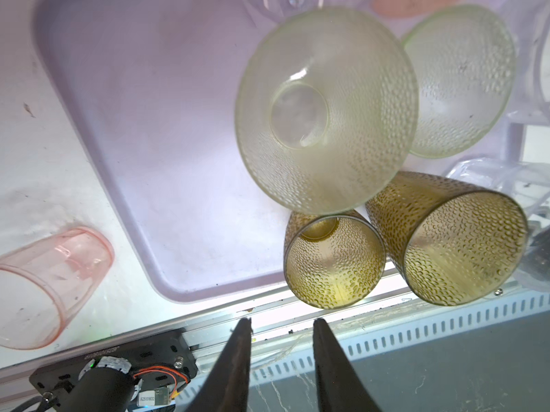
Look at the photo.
approach-axis distance from the gripper tips to the pink translucent tumbler at <15, 321>: 2.6in
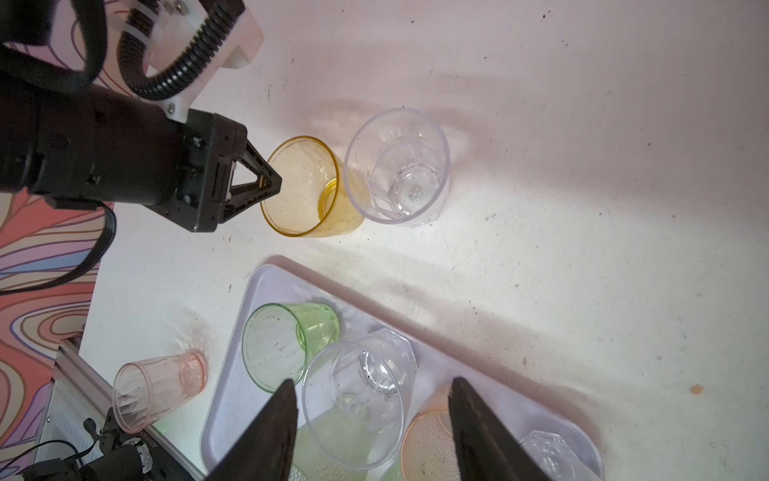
approach-axis distance from the gripper tips to the tray at <238, 401>: 6.3in
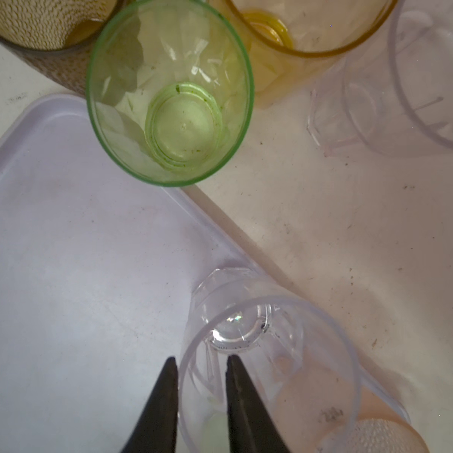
approach-axis distance from the gripper tips to the pale frosted green dimpled tumbler at <196, 95>: 5.5in
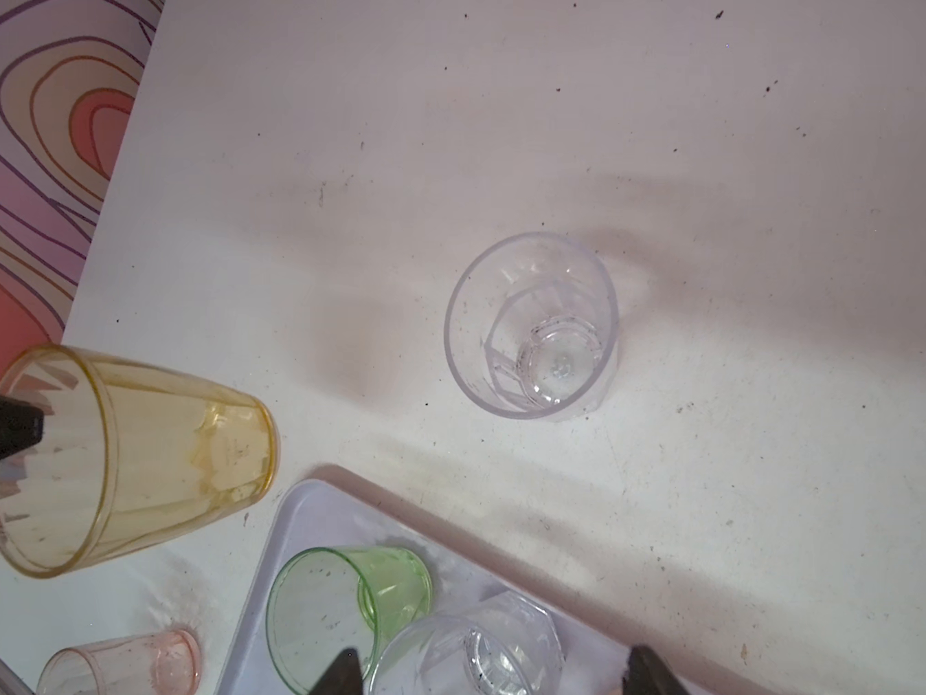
approach-axis distance from the gripper tips to the tray at <323, 515>: 8.4in
